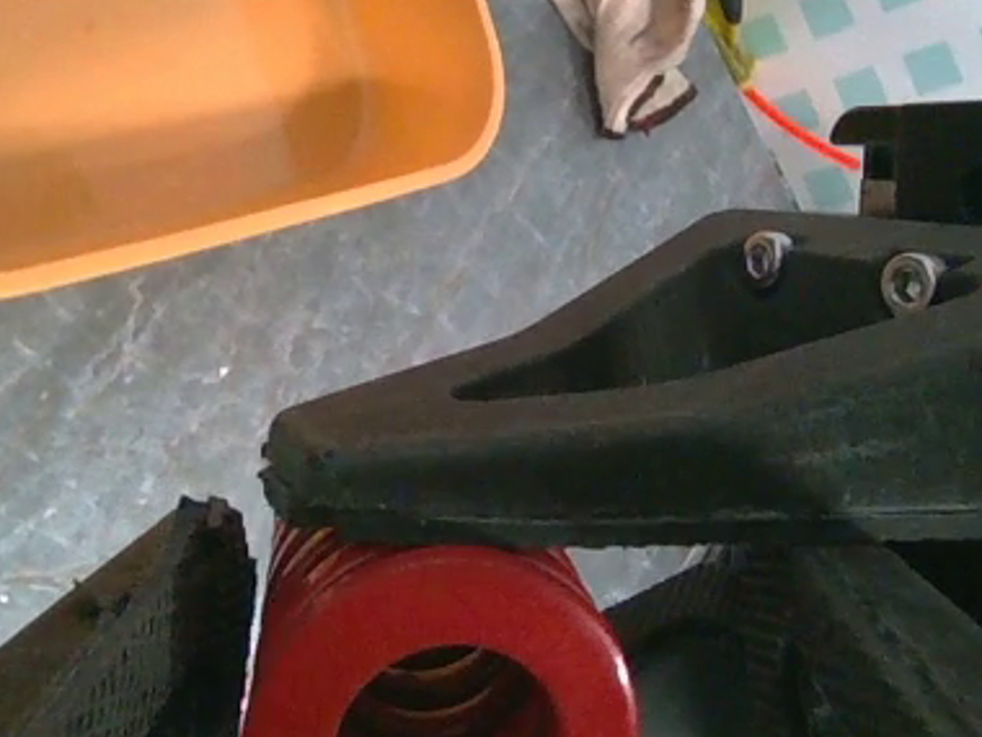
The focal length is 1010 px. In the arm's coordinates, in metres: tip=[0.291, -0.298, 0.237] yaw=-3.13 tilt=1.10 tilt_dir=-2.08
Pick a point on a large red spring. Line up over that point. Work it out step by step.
Large red spring: pixel (440, 702)
Going straight down, the gripper lands at: (512, 595)
Offset right in the picture ≈ -0.008 m
Offset up in the picture ≈ -0.010 m
Picture right, in the arm's axes = (cos(yaw), sin(yaw)) = (cos(-3.13), sin(-3.13)) = (-1.000, -0.012)
Picture up, in the arm's axes = (-sin(yaw), cos(yaw)) = (0.012, -1.000)
Move = offset right × picture right + offset up × picture up = -0.008 × (-1.000, -0.012) + (-0.010) × (0.012, -1.000) = (0.008, 0.010) m
New position = tip + move = (0.291, -0.298) + (0.008, 0.010) = (0.299, -0.288) m
Distance to move = √(0.008² + 0.010²) = 0.013 m
Lined up to begin with (within 0.02 m)? 0.013 < 0.02, so yes
